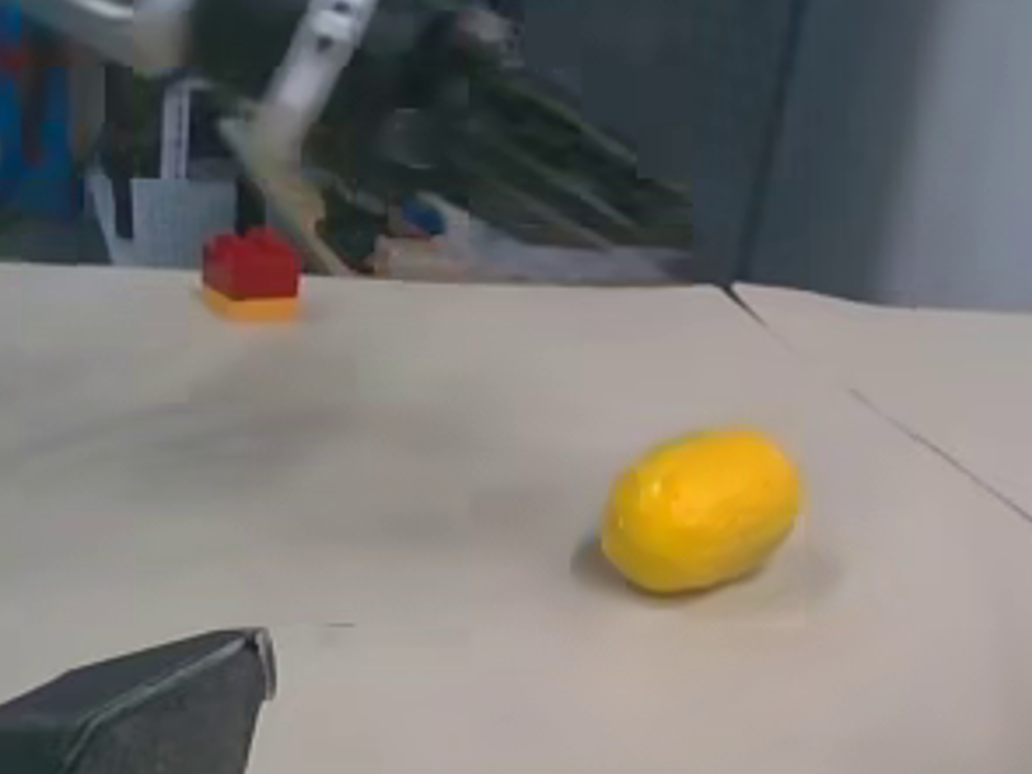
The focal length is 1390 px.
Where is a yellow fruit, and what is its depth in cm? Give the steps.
Location: (704, 509)
Endpoints: (604, 544), (797, 479)
Apparent span = √((797 - 604)² + (544 - 479)²) = 204 px
Real span ≈ 6.1 cm
Distance from the camera = focal length × real span / apparent span = 1390 × 6.1 / 204 = 41.6 cm
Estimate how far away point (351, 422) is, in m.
0.491
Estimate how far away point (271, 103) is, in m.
0.330
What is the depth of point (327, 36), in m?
0.323
